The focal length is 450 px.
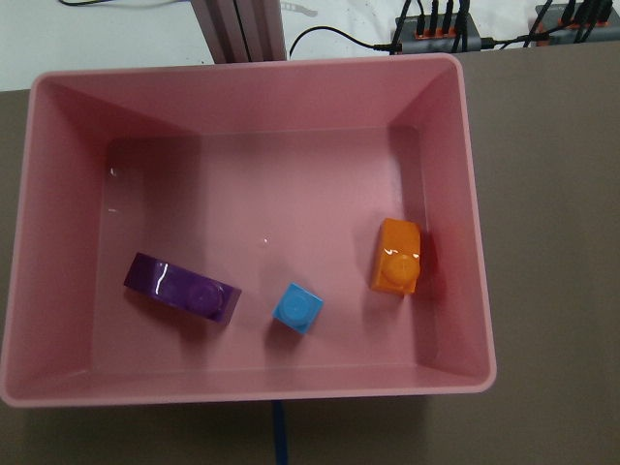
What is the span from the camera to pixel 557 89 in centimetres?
43.6

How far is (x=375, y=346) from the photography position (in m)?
0.387

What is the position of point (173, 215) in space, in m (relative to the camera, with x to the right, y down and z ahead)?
(-0.128, -0.014, 0.417)

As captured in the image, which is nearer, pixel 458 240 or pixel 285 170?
pixel 458 240

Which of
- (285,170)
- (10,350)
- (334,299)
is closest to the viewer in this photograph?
(10,350)

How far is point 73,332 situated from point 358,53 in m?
0.447

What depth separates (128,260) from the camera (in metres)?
0.410

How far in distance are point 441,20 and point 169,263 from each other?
16.74 inches

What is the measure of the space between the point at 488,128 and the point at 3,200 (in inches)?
18.44

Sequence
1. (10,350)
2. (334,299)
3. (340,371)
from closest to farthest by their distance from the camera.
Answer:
(10,350), (340,371), (334,299)

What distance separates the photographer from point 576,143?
0.423 m

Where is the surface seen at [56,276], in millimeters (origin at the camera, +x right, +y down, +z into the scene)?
(-201, 36, 353)

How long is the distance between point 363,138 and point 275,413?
26.1cm

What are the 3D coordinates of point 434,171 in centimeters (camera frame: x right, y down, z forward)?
(10.7, -5.2, 39.1)

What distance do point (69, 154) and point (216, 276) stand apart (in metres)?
0.161

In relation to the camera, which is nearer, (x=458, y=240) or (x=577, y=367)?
(x=458, y=240)

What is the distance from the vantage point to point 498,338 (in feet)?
1.270

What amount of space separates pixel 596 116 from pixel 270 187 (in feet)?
1.048

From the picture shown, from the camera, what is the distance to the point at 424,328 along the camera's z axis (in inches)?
15.32

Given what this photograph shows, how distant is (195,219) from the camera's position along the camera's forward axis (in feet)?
1.364

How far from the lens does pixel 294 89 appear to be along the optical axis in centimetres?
36.8

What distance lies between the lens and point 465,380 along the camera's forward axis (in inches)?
11.82

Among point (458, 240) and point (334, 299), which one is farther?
point (334, 299)
